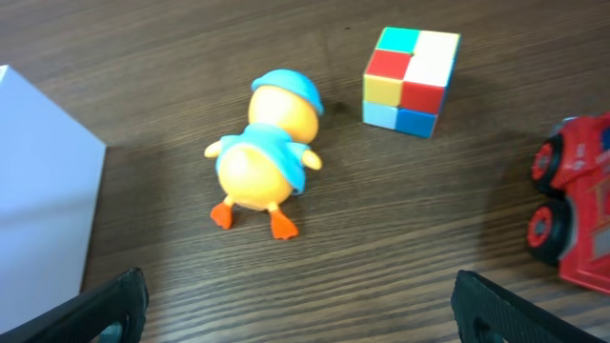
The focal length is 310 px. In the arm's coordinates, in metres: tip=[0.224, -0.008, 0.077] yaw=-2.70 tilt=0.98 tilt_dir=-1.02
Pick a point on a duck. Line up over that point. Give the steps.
Duck: pixel (263, 156)
Where the gripper would land: (328, 316)
Offset right in the picture ≈ -0.030 m
Offset up in the picture ≈ 0.081 m
Picture right, in the arm's axes = (cos(yaw), sin(yaw)) = (cos(-2.70), sin(-2.70)) = (-0.904, -0.427)
Picture up, in the arm's axes = (-sin(yaw), cos(yaw)) = (0.427, -0.904)
Move = offset right × picture right + offset up × picture up = -0.030 × (-0.904, -0.427) + 0.081 × (0.427, -0.904) = (0.062, -0.060) m
Goal = tip + move = (0.224, -0.008) + (0.062, -0.060) = (0.286, -0.068) m
Length of the move = √(0.062² + (-0.060)²) = 0.086 m
Already lined up (within 0.02 m)? 0.086 ≥ 0.02, so no
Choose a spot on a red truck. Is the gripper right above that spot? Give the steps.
Red truck: pixel (568, 228)
Where the gripper would land: (328, 316)
Offset right in the picture ≈ 0.117 m
Offset up in the picture ≈ 0.033 m
Picture right, in the arm's axes = (cos(yaw), sin(yaw)) = (cos(-2.70), sin(-2.70)) = (-0.904, -0.427)
Picture up, in the arm's axes = (-sin(yaw), cos(yaw)) = (0.427, -0.904)
Move = offset right × picture right + offset up × picture up = 0.117 × (-0.904, -0.427) + 0.033 × (0.427, -0.904) = (-0.092, -0.080) m
Goal = tip + move = (0.224, -0.008) + (-0.092, -0.080) = (0.132, -0.088) m
Length of the move = √((-0.092)² + (-0.080)²) = 0.122 m
Lined up (within 0.02 m)? 0.122 ≥ 0.02, so no
